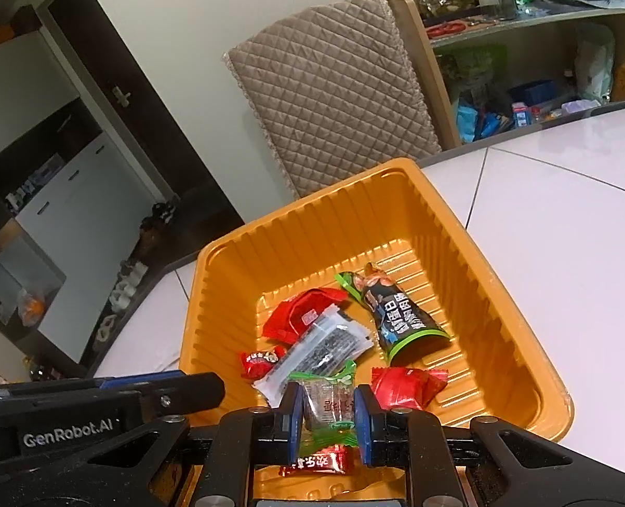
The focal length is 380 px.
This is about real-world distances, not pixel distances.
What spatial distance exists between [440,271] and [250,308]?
18.4cm

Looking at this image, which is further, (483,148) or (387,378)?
(483,148)

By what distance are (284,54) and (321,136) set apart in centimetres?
24.3

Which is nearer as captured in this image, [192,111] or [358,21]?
[358,21]

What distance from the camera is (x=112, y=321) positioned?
2.060 m

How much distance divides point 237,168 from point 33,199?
4.792 ft

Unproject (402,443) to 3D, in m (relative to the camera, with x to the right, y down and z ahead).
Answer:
(0.022, 0.047, 0.086)

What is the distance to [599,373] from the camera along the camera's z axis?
0.184 m

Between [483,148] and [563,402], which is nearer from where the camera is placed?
[563,402]

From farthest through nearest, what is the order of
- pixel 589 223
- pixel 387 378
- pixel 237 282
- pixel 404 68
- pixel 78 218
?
pixel 78 218
pixel 404 68
pixel 237 282
pixel 589 223
pixel 387 378

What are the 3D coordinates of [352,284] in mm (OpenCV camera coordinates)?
(33, 25, 317)

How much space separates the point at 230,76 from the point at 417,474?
126.3cm

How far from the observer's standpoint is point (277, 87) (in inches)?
37.00

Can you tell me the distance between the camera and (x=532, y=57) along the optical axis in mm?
1005

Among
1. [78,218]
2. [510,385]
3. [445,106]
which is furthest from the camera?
[78,218]

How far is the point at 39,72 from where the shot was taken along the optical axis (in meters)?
2.026

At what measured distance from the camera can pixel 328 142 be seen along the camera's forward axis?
1.016 m

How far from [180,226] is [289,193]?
1.610m

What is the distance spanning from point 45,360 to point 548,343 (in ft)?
7.691

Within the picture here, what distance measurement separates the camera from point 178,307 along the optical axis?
45.3 cm

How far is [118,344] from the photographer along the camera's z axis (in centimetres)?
45.9

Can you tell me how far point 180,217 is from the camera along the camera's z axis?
2.854 meters

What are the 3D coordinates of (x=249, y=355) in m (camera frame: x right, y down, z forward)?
(-0.050, 0.080, 0.297)
